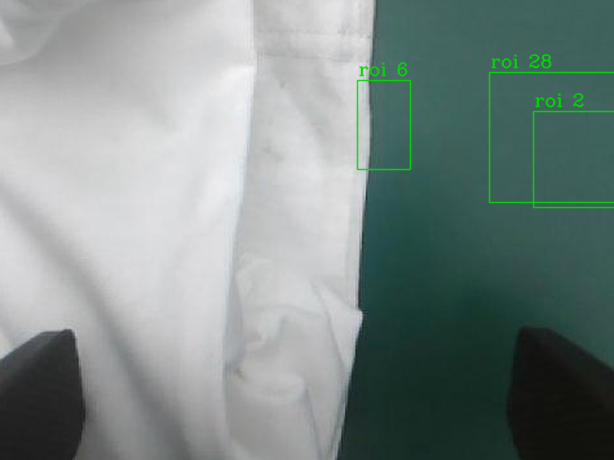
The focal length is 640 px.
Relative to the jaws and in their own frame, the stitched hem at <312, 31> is 0.01 m to the right, 0.06 m up and 0.07 m forward.
